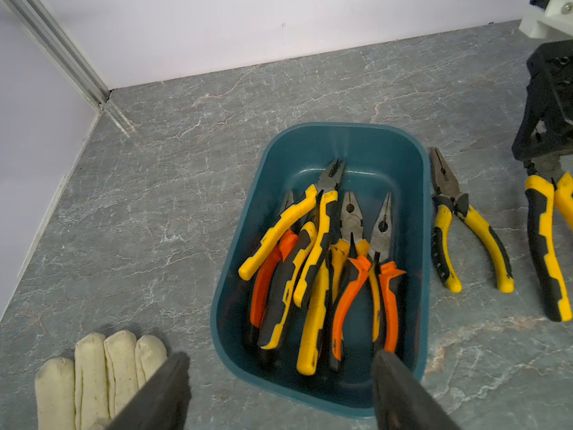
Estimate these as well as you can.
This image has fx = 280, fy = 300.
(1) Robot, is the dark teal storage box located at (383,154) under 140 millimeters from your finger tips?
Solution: no
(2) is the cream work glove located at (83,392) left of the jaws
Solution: yes
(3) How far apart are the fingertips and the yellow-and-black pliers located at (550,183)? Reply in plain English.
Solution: Measured at the fingertips, my distance to the yellow-and-black pliers located at (550,183) is 0.274 meters.
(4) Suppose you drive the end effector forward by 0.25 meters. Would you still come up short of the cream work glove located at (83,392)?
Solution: no
